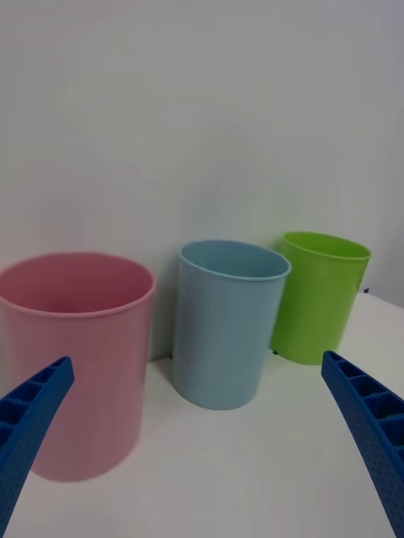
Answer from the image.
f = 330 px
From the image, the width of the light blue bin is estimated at 148 millimeters.
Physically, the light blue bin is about 270 millimeters in length.
